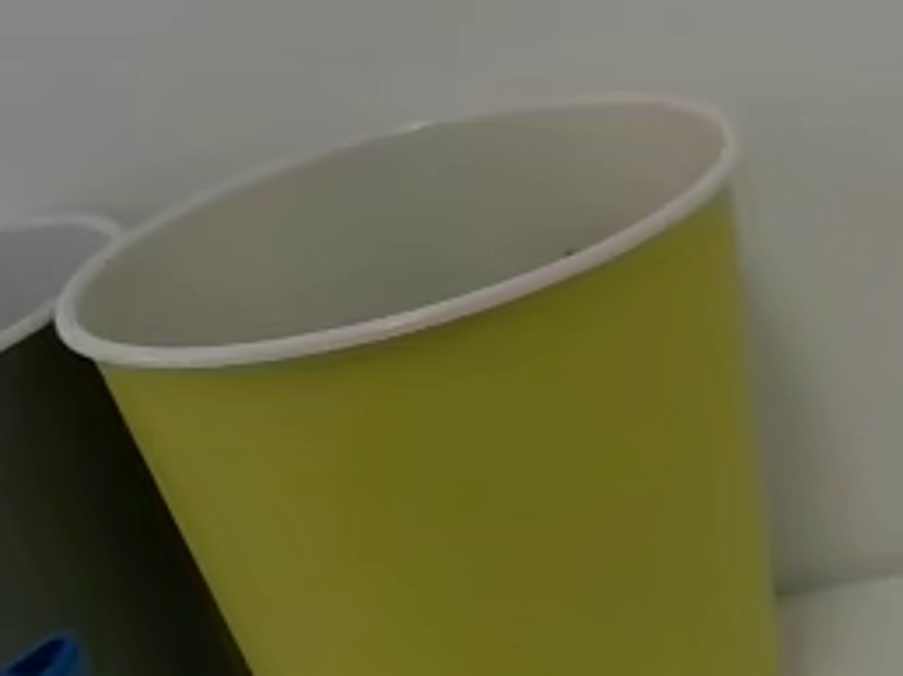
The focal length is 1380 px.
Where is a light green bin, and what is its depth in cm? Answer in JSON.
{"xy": [470, 611], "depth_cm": 36.6}
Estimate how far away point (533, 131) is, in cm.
49.2
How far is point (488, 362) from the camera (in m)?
0.329
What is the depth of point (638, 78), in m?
0.501
